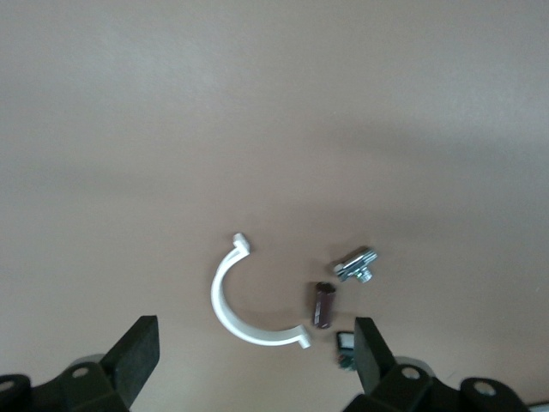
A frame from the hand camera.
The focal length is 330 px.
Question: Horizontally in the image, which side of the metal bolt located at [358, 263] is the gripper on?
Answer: Left.

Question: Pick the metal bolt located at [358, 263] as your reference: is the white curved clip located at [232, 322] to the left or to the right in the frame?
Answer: Left.

